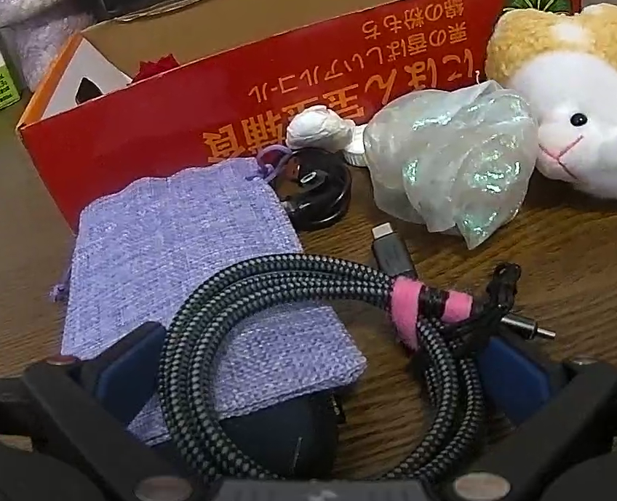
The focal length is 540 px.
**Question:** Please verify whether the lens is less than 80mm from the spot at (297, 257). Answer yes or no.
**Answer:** no

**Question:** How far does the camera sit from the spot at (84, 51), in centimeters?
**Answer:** 40.2cm

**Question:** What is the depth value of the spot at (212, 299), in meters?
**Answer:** 0.153m

